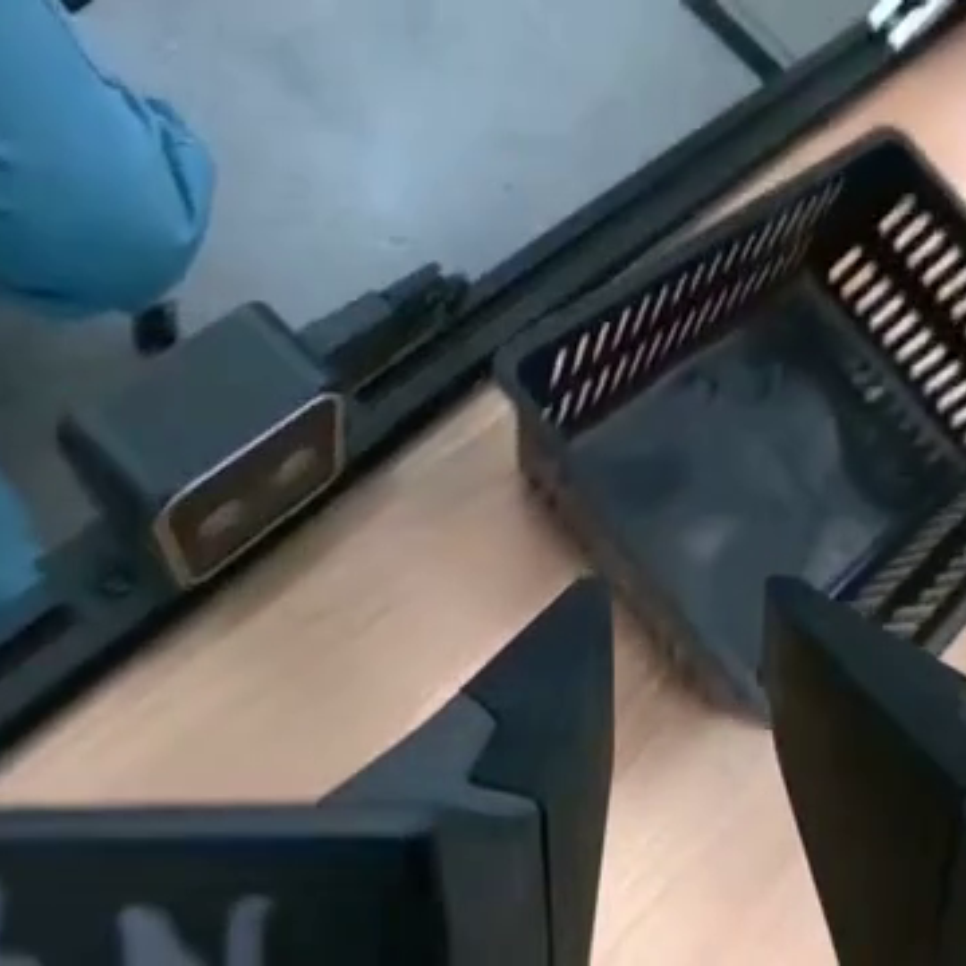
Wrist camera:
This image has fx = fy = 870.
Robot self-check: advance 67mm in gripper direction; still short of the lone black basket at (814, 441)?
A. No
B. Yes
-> B. Yes
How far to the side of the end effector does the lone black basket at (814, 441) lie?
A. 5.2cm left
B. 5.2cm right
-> B. 5.2cm right
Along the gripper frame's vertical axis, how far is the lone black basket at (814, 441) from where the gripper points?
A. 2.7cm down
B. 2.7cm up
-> A. 2.7cm down
